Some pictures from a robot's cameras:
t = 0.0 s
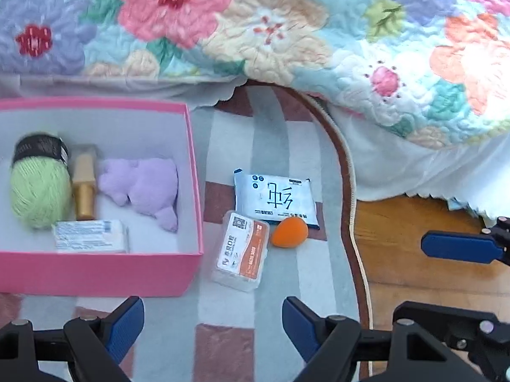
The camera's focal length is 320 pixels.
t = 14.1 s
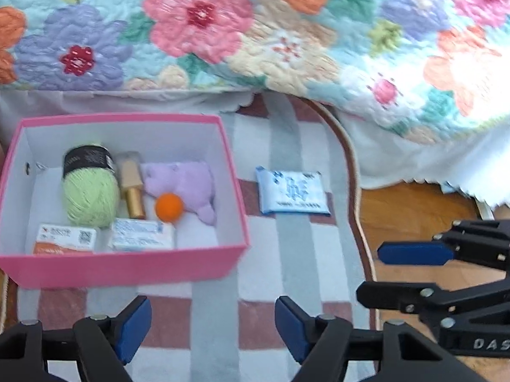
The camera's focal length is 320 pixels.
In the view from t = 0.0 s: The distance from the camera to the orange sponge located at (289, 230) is forty centimetres.
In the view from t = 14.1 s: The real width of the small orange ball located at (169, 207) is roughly four centimetres.
